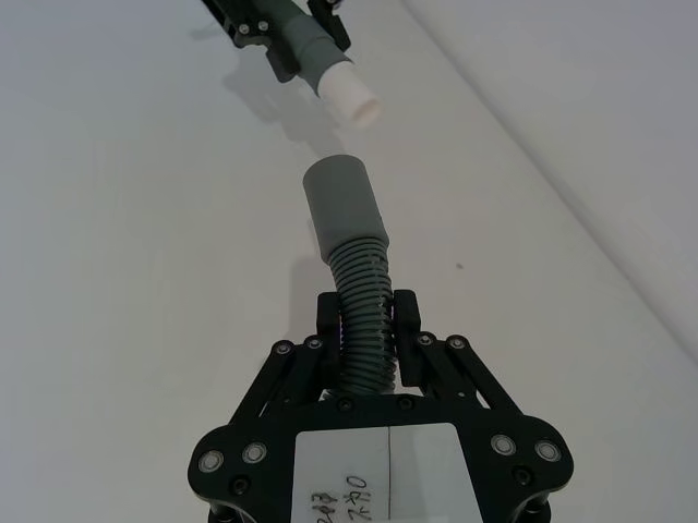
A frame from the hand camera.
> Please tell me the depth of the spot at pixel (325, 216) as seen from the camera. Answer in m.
0.172 m
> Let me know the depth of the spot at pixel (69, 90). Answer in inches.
12.4 in
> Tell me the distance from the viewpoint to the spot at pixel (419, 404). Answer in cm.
11.7 cm
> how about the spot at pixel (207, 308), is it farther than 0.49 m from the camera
no
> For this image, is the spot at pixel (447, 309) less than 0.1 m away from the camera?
no
